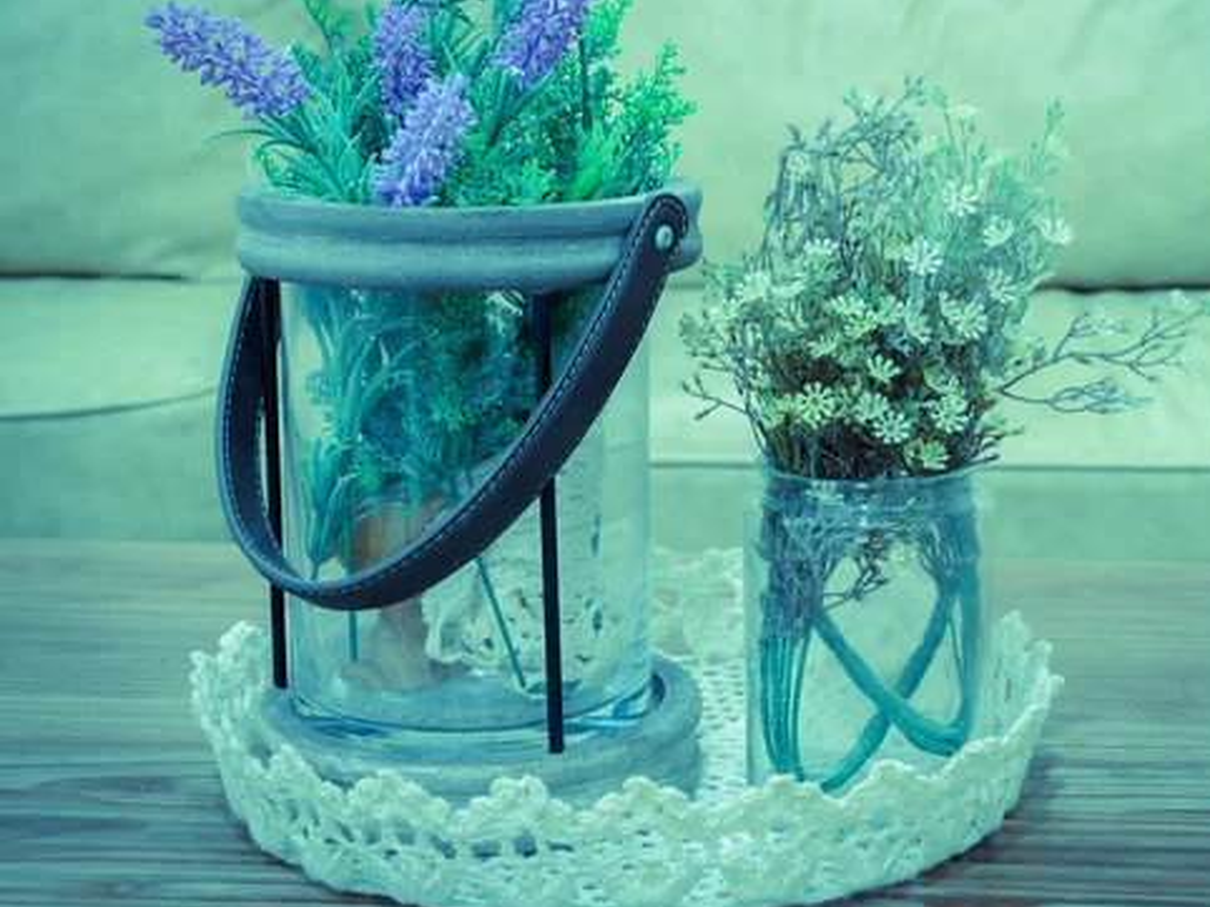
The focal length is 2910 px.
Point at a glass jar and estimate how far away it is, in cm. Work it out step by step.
Location: (420, 461)
Opposite edges: (390, 295), (520, 752)
Apparent size = sqrt((520 - 390)^2 + (752 - 295)^2) = 475 px
Actual size: about 17.0 cm
Distance = focal length * actual size / apparent size = 2910 * 17.0 / 475 = 104.1 cm
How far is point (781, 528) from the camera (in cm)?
102.7
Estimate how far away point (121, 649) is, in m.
1.26
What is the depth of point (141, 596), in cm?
133.9
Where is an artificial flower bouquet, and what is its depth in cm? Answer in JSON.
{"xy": [440, 139], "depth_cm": 96.1}
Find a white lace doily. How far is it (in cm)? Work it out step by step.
Location: (631, 822)
Opposite edges: (232, 807), (1022, 777)
Apparent size = sqrt((1022 - 232)^2 + (807 - 777)^2) = 791 px
Actual size: about 27.1 cm
Distance = focal length * actual size / apparent size = 2910 * 27.1 / 791 = 99.7 cm
